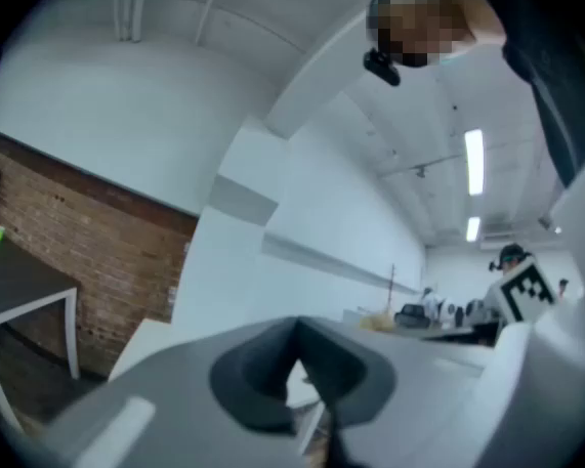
<question>Is the spot at column 417, row 263 more distant from the camera than 80 in?
A. No
B. Yes</question>
<answer>B.</answer>
<question>In this photo, does the spot at column 242, row 322 lie less than 80 in from the point the shot was taken from?
A. No
B. Yes</question>
<answer>B.</answer>
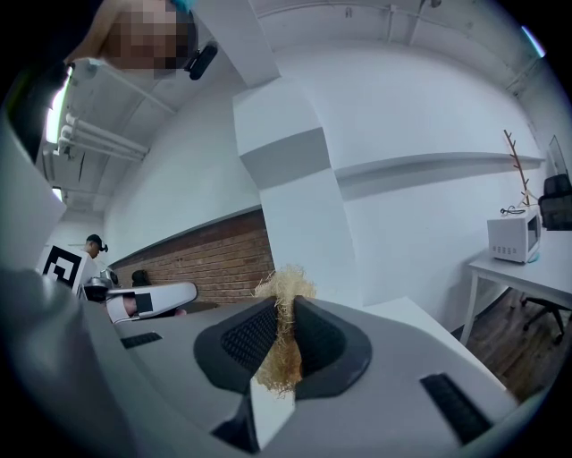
<question>Is the spot at column 191, row 129 more distant from the camera than 18 in?
A. No
B. Yes</question>
<answer>B.</answer>
<question>In this photo, does the spot at column 360, row 116 lie less than 50 in from the point the shot was taken from?
A. Yes
B. No</question>
<answer>A.</answer>
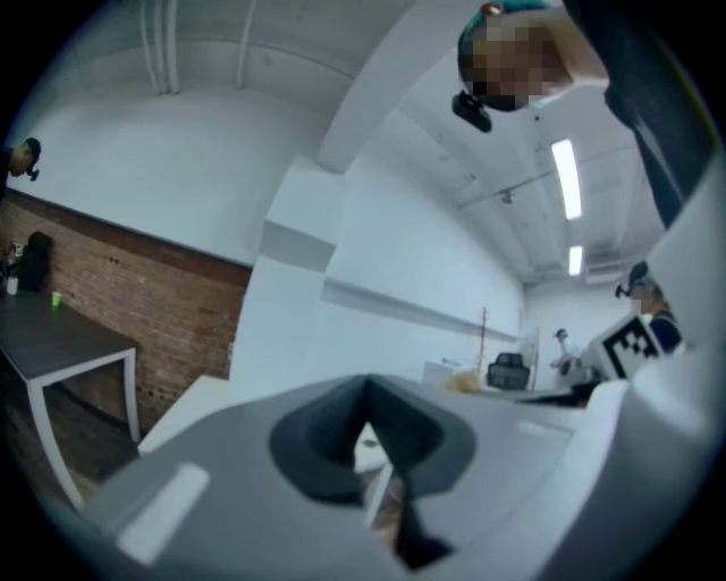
<question>Is the spot at column 430, row 254 more distant from the camera than 50 in?
A. Yes
B. No</question>
<answer>A.</answer>
<question>In this photo, does the spot at column 345, row 322 lie less than 20 in from the point the shot was taken from?
A. Yes
B. No</question>
<answer>B.</answer>
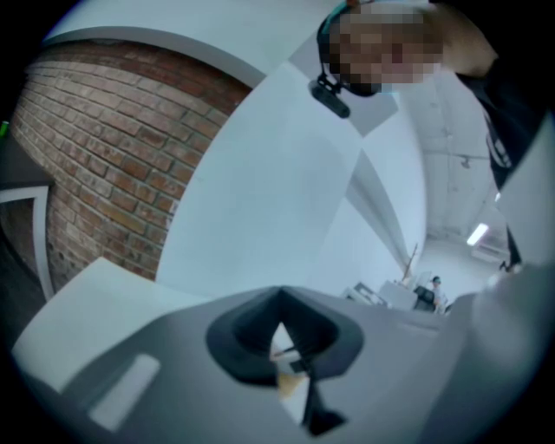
<question>Is the spot at column 333, row 241 more distant from the camera than 60 in?
A. No
B. Yes</question>
<answer>A.</answer>
<question>In this photo, does the spot at column 194, row 238 lie less than 4 in from the point the shot was taken from?
A. Yes
B. No</question>
<answer>B.</answer>
